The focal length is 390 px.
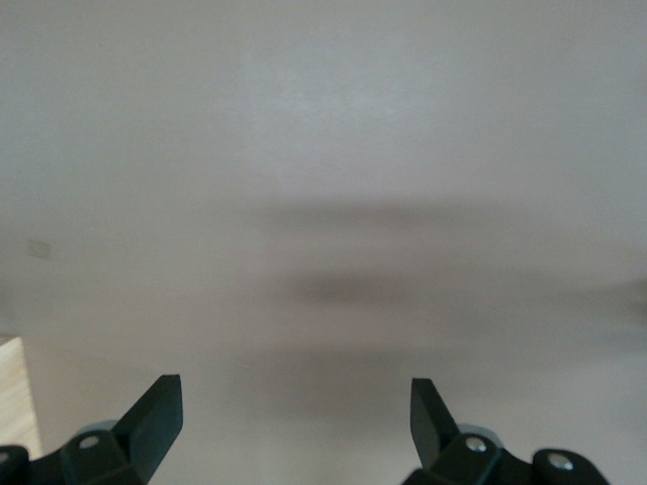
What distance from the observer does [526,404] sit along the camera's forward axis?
50.9cm

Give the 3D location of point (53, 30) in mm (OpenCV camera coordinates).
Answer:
(-303, -237, 431)

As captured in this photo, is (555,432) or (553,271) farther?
(555,432)

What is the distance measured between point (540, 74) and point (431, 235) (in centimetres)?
20.8

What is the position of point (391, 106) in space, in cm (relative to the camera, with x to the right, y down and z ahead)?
(7.3, -15.2, 43.1)

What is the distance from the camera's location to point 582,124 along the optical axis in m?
0.42

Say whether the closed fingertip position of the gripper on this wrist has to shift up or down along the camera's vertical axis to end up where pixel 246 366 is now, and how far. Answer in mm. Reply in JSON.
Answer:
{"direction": "down", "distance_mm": 102}

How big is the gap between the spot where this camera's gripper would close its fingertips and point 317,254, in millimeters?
315

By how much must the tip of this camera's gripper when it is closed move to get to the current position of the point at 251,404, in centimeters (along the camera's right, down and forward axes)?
(-9.1, 15.9, 36.6)

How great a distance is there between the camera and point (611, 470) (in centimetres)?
52.5

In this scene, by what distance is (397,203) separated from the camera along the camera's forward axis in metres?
0.46

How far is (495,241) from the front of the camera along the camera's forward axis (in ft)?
1.51

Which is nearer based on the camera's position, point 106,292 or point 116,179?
point 116,179

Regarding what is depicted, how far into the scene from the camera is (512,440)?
522mm

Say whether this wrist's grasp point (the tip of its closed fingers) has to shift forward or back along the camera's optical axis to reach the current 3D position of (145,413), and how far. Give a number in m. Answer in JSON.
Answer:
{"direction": "back", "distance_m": 0.043}

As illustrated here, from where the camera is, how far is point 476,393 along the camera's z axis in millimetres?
509

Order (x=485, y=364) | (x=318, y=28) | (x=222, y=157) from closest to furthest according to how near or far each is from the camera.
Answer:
(x=318, y=28) < (x=222, y=157) < (x=485, y=364)

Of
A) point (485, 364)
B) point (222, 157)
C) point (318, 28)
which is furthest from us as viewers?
point (485, 364)

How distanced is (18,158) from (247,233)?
290 millimetres

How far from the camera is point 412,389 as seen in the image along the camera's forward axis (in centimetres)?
14.5

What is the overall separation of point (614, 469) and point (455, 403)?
0.779 feet

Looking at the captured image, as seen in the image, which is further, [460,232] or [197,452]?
[197,452]

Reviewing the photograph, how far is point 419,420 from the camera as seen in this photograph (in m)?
0.14

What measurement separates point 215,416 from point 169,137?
1.226 feet

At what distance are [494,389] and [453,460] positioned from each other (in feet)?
1.53

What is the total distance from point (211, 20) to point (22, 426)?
1.925ft

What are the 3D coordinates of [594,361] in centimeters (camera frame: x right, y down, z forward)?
(34.0, 14.8, 49.0)
